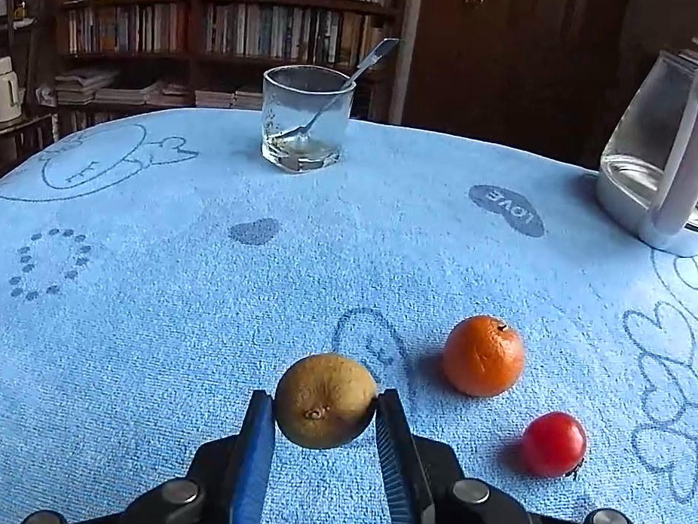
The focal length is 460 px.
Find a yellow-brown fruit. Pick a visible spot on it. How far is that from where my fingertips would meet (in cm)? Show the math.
Where the fingertips would meet: at (323, 405), depth ≈ 13.1 cm
Yellow-brown fruit: at (326, 412), depth ≈ 11.3 cm
Forward = object depth − fingertip depth = 11.3 − 13.1 = -1.8 cm
Right of the fingertips ≈ 0.1 cm
Down from the fingertips ≈ -0.3 cm
Distance = √(forward² + right² + down²) = √((-1.8)² + 0.1² + (-0.3)²) = 1.8 cm
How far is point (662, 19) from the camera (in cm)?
99.9
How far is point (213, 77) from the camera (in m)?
1.792
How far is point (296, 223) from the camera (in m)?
0.302
